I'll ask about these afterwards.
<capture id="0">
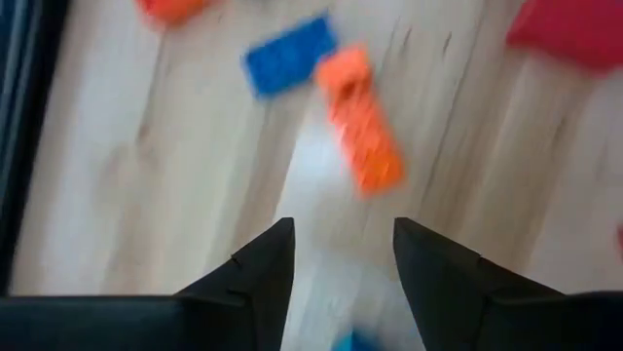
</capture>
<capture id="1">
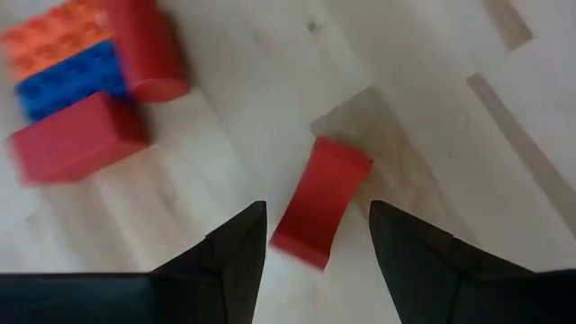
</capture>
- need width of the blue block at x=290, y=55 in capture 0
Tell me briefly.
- Approximately 36 mm.
